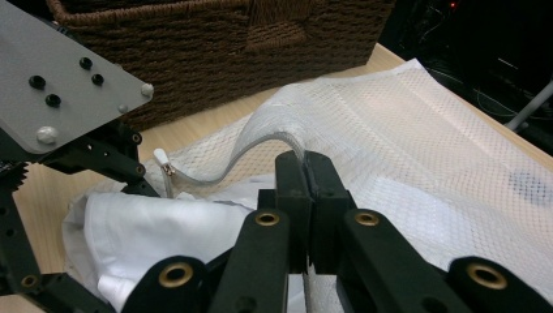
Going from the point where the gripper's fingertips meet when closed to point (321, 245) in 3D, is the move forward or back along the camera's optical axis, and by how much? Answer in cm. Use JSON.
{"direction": "back", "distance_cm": 3.2}

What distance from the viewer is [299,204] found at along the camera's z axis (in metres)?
0.079

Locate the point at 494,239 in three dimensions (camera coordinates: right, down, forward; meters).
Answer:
(0.192, 0.072, 0.245)

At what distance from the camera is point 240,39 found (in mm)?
285

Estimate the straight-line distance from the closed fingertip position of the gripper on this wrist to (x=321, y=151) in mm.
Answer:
197

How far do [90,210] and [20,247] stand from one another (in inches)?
1.61

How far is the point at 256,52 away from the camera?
30.7 cm

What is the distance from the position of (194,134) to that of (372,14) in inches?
11.04

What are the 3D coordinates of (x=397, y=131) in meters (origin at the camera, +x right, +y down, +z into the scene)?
(0.147, -0.032, 0.341)

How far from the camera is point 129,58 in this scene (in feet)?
0.771

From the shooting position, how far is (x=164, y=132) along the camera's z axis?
0.981ft

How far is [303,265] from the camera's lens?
8.3 centimetres

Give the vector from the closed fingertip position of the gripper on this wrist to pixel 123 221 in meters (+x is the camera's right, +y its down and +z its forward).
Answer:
(-0.096, 0.028, 0.049)

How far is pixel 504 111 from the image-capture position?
1.516 metres

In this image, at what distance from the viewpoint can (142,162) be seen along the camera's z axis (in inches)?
10.58

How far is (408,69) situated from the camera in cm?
42.2

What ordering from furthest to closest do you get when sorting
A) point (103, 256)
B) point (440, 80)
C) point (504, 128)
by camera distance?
1. point (440, 80)
2. point (504, 128)
3. point (103, 256)

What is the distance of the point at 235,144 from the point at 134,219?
144mm

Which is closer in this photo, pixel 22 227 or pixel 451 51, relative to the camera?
pixel 22 227

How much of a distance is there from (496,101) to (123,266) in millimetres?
1963

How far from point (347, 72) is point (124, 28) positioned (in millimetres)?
305

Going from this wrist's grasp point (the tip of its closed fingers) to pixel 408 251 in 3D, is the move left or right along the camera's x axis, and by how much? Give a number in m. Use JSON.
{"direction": "right", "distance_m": 0.019}

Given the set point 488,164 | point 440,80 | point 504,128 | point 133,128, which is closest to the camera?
point 133,128

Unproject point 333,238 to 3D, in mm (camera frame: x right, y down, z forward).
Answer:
(16, 23, 79)

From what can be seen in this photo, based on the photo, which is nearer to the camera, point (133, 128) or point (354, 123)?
point (133, 128)

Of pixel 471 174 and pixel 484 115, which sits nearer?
pixel 471 174

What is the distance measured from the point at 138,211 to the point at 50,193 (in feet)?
0.454
